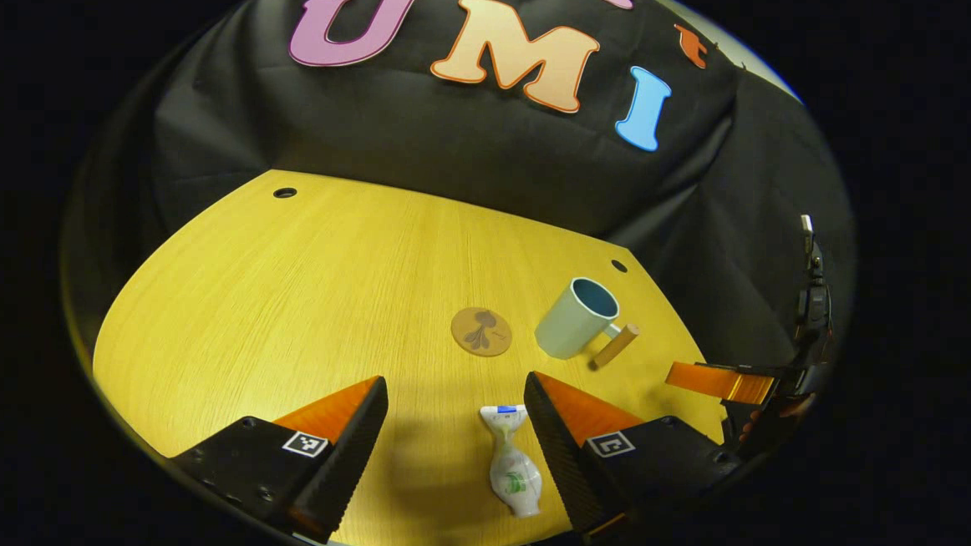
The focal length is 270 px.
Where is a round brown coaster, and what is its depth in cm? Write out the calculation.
Location: (481, 331)
Endpoints: (451, 323), (512, 341)
Apparent size = √((512 − 451)² + (341 − 323)²) = 64 px
True size ≈ 8.0 cm
Depth = focal length × true size / apparent size = 270 × 8.0 / 64 = 33.8 cm
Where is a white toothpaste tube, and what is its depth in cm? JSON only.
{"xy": [513, 464], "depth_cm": 17.2}
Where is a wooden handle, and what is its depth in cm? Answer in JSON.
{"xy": [614, 346], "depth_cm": 26.8}
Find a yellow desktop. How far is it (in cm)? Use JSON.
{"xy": [300, 297], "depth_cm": 28.7}
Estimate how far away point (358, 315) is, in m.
0.295
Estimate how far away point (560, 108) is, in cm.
46.3
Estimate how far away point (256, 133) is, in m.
0.447
